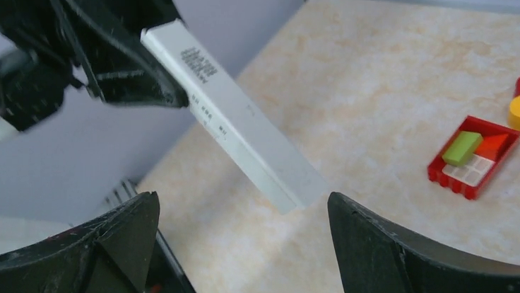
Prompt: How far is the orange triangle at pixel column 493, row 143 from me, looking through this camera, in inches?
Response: about 15 inches

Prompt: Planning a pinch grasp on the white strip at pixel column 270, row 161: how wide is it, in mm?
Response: about 36 millimetres

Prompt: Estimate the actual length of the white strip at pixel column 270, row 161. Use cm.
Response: about 15 centimetres

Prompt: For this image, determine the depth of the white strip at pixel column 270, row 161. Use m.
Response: about 0.19 metres

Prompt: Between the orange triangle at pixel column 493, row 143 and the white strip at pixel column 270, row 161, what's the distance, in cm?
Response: about 36 centimetres

